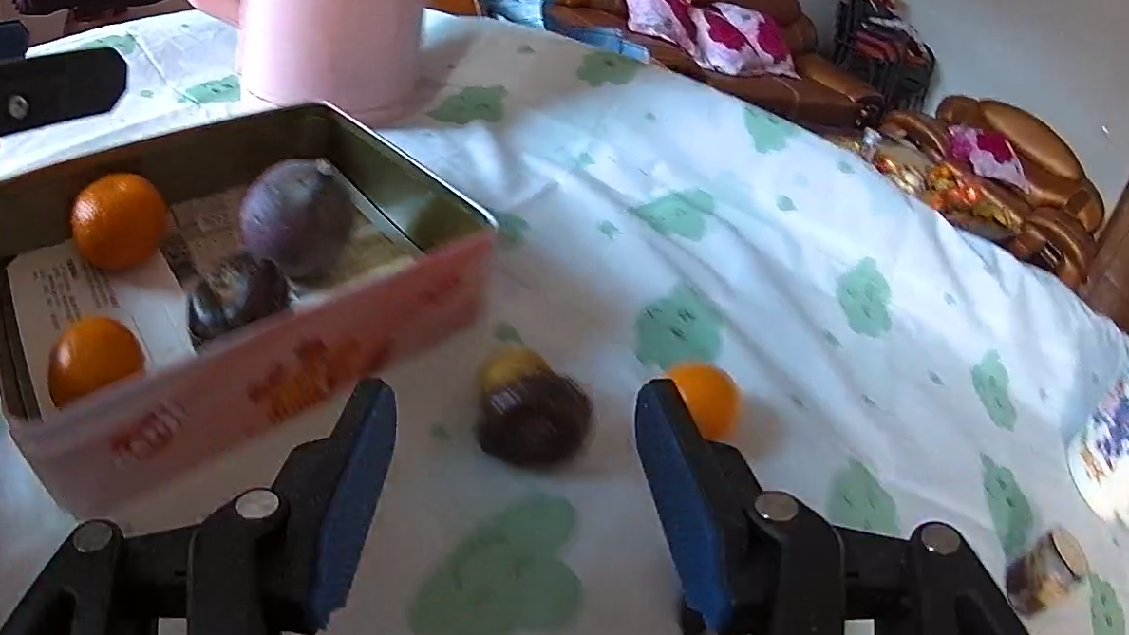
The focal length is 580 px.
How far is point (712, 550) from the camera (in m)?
0.068
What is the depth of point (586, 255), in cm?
31.2
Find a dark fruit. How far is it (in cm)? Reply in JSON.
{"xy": [535, 419], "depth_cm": 18.1}
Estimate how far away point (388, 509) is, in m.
0.171
